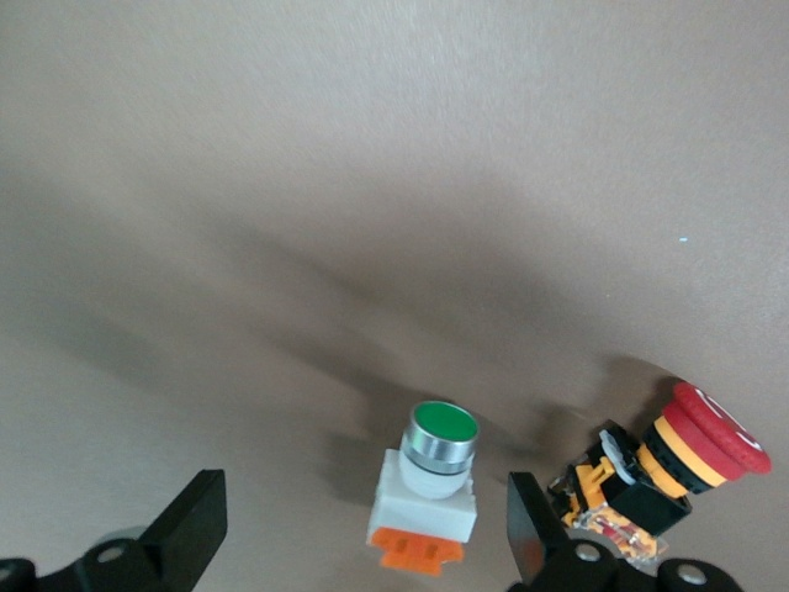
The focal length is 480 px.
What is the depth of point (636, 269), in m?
0.175
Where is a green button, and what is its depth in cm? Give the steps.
Pixel: (441, 419)
Edge pixels: (414, 411), (476, 431)
Size in the image = sqrt((476 - 414)^2 + (431 - 411)^2) = 65 px
Real size ≈ 2.5 cm
Distance from the camera = focal length * real size / size in the image = 480 * 2.5 / 65 = 18.5 cm
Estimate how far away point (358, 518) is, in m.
0.219
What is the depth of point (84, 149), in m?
0.168
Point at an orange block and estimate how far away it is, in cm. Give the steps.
Pixel: (421, 554)
Edge pixels: (372, 544), (455, 561)
Size in the image = sqrt((455 - 372)^2 + (561 - 544)^2) = 85 px
Real size ≈ 3.4 cm
Distance from the camera = focal length * real size / size in the image = 480 * 3.4 / 85 = 19.2 cm
